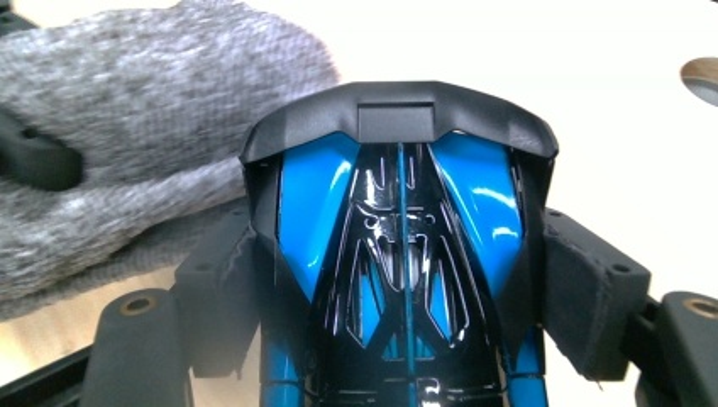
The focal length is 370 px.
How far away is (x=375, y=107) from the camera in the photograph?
0.077 metres

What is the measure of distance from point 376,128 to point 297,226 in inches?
1.04

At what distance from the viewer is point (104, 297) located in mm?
178

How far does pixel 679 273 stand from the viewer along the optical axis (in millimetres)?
168

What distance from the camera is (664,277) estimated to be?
0.550ft

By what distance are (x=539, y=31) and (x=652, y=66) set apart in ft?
0.246

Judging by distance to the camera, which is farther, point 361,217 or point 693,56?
point 693,56

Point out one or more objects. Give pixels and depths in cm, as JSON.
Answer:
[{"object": "cloth", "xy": [127, 128], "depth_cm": 9.5}, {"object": "car", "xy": [398, 221], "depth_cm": 7.6}]

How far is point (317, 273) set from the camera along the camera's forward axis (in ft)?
0.243

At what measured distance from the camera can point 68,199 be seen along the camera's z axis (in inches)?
3.98

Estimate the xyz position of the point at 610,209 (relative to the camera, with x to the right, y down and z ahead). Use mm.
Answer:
(129, 3, 187)

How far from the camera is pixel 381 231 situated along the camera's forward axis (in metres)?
0.076

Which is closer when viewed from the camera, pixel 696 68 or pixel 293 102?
pixel 293 102

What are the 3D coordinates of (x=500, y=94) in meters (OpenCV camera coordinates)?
(0.090, -0.069, 0.232)

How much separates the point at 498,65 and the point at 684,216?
0.448ft

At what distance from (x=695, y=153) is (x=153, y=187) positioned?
264mm

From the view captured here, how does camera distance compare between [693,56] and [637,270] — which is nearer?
[637,270]

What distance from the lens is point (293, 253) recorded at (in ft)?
0.248
